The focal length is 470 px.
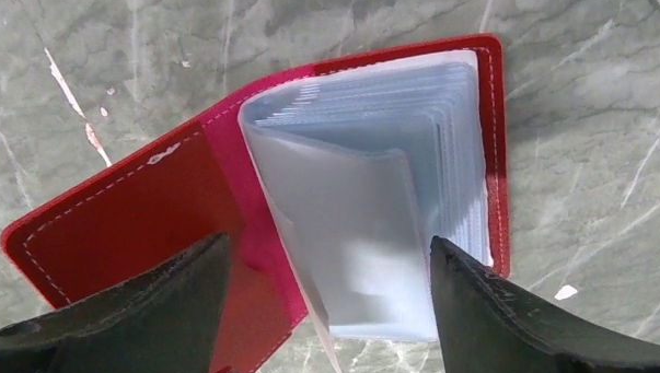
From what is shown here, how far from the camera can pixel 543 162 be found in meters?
0.17

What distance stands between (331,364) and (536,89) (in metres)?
0.17

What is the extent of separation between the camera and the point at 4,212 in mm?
195

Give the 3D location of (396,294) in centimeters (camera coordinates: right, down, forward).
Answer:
(2.3, 3.7, 16.0)

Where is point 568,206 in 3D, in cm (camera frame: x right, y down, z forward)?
(9.3, 0.8, 18.1)

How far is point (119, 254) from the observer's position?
0.13m

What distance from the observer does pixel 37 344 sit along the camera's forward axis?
64 millimetres

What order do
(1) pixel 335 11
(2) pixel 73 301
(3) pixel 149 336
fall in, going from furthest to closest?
1. (1) pixel 335 11
2. (2) pixel 73 301
3. (3) pixel 149 336

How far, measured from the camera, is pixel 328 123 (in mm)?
134

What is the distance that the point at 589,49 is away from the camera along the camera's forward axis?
5.72 inches

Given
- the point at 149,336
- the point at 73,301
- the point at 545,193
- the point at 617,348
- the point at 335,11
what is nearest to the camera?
the point at 617,348

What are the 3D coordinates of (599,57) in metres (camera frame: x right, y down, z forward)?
(0.086, -0.041, 0.147)

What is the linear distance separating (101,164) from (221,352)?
0.08 m

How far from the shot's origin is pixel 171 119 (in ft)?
0.55

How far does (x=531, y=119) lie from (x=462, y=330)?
88 millimetres

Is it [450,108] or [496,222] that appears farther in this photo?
[496,222]

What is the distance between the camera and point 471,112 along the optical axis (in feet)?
0.47

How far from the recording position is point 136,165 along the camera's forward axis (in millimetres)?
127

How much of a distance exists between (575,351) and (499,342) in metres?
0.02

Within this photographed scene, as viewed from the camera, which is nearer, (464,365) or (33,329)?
(33,329)

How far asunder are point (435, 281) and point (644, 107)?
0.10 m

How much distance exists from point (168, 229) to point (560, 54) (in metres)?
0.13

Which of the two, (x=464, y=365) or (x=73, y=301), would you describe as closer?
(x=464, y=365)
